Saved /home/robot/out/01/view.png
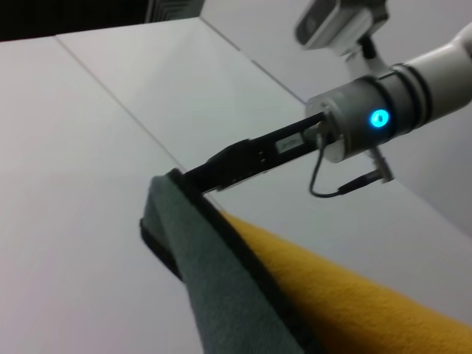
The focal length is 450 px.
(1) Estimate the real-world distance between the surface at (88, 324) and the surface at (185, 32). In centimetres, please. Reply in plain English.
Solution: The estimated distance from the surface at (185, 32) to the surface at (88, 324) is 73.0 cm.
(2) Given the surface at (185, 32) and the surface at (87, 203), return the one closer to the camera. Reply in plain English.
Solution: Looking at the surface at (185, 32) and the surface at (87, 203), what sits nearer the lens is the surface at (87, 203).
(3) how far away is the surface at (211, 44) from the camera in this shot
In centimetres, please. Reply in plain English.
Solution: The surface at (211, 44) lies at roughly 102.2 cm from the camera.
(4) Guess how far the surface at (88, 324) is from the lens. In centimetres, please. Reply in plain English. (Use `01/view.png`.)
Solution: Seen from the camera, the surface at (88, 324) lies at a depth of 49.7 cm.
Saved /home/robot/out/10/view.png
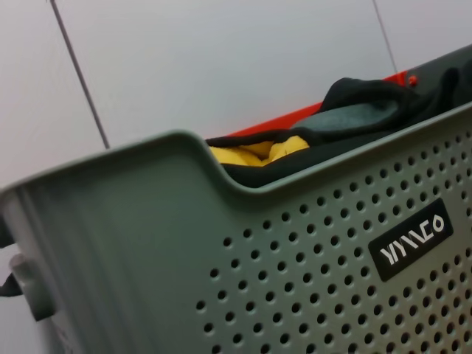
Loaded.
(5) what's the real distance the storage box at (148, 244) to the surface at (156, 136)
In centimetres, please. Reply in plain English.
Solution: Going straight from the storage box at (148, 244) to the surface at (156, 136) covers 4.3 cm.
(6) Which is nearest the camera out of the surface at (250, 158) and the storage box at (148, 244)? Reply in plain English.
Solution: From the camera's viewpoint, the closer of the surface at (250, 158) and the storage box at (148, 244) is the storage box at (148, 244).
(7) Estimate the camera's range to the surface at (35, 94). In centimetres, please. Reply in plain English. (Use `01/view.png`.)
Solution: The surface at (35, 94) has a depth from the camera of 73.4 cm.
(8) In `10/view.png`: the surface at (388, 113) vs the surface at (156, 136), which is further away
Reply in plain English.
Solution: Comparing the surface at (156, 136) and the surface at (388, 113), the more distant object is the surface at (388, 113).
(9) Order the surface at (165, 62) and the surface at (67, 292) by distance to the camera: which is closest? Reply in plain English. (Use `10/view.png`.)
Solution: Between the surface at (165, 62) and the surface at (67, 292), the one closer to the camera is the surface at (67, 292).
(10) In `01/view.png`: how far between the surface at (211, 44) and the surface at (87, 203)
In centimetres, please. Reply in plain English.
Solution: Going straight from the surface at (211, 44) to the surface at (87, 203) covers 55.3 cm.
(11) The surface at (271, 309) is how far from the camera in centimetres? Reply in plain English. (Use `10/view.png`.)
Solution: The surface at (271, 309) has a depth from the camera of 19.6 cm.
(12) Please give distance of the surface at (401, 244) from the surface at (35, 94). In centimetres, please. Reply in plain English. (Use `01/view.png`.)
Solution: The distance separating the surface at (401, 244) and the surface at (35, 94) is roughly 64.1 cm.
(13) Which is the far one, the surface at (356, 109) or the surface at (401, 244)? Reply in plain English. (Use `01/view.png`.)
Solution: Out of the surface at (356, 109) and the surface at (401, 244), the one further from the camera is the surface at (401, 244).
